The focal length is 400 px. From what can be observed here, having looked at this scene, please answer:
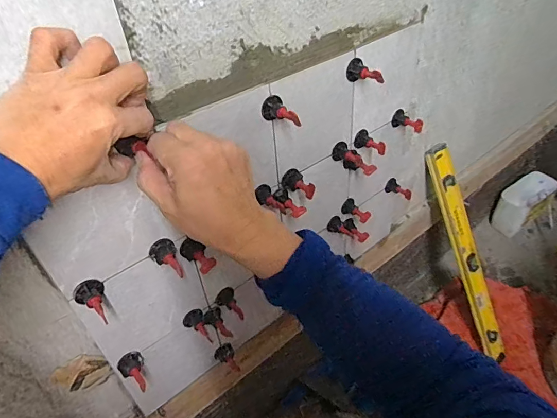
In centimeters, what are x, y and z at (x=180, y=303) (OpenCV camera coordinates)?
(-13.6, 13.2, 55.3)

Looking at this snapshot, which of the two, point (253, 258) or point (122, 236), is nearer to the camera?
point (253, 258)

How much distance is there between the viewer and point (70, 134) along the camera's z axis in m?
0.283

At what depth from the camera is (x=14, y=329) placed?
432 millimetres

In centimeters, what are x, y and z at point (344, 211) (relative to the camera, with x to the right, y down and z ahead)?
(12.0, 0.5, 71.8)

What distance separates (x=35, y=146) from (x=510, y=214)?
151.7cm

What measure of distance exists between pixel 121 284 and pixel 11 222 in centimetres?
23.1

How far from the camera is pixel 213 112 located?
0.440 metres

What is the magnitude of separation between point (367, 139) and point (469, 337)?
76.3cm

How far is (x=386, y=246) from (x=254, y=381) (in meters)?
0.449

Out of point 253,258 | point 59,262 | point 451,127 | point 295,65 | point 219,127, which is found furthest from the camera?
point 451,127

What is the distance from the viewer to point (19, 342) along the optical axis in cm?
44.5

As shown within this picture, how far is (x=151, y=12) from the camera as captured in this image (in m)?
0.365

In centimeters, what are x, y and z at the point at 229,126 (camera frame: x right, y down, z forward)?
(-5.7, -9.6, 46.0)

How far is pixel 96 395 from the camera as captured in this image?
1.831ft

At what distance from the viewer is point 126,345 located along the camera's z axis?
523 mm

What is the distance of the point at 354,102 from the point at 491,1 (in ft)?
1.277

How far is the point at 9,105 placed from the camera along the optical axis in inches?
11.14

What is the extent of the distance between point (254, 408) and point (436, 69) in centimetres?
83.4

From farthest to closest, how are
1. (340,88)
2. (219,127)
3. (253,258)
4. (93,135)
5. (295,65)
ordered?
(340,88)
(295,65)
(219,127)
(253,258)
(93,135)

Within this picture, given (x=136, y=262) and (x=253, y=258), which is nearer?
(x=253, y=258)

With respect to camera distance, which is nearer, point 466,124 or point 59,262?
point 59,262

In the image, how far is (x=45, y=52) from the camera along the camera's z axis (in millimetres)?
289
